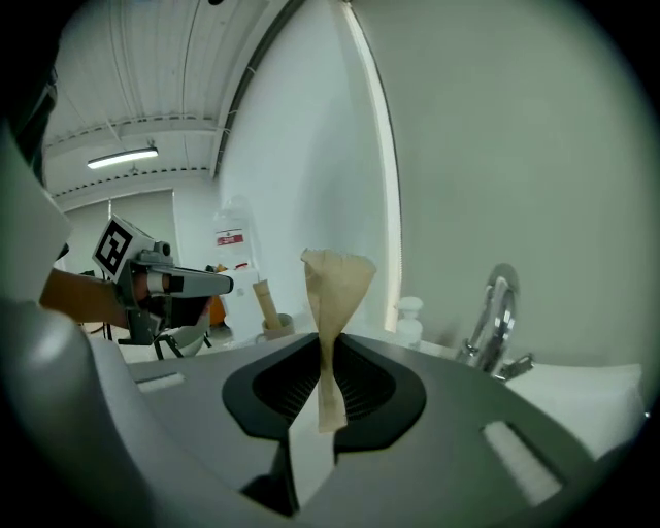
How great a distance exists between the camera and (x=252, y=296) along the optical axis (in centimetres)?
109.8

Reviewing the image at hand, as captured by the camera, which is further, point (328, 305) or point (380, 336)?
point (380, 336)

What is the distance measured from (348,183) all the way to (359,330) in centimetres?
39.7

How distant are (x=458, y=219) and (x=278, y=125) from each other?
83.4 centimetres

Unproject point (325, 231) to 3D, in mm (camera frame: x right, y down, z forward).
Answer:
(-16, -85, 474)

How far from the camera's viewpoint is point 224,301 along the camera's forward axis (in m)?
1.018

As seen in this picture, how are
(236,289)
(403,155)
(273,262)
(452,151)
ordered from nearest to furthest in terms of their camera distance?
(452,151) < (403,155) < (273,262) < (236,289)

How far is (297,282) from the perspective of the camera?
26.34 inches

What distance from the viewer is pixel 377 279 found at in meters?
0.425

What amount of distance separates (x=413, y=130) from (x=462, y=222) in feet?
0.991

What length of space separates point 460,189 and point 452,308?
32.3 centimetres

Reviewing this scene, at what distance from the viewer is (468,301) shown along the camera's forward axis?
1.078 ft

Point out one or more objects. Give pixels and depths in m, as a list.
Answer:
- tan paper-wrapped toothbrush (332, 289): 0.097 m

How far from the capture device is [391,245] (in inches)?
17.67

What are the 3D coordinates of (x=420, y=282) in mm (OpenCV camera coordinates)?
(270, 69, 426)

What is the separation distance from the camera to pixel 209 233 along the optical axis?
3.042m

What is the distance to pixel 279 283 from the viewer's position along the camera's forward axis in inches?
32.54

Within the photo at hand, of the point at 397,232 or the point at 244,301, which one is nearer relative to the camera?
the point at 397,232
